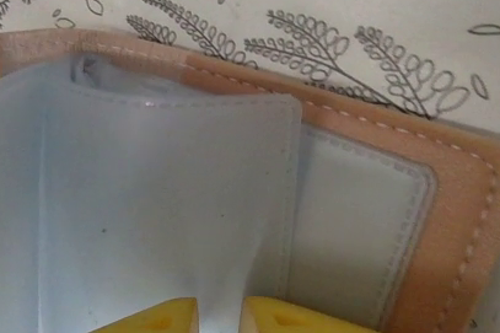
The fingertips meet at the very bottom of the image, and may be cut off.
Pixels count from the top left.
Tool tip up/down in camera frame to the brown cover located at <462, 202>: Up.
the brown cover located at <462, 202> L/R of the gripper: Right.
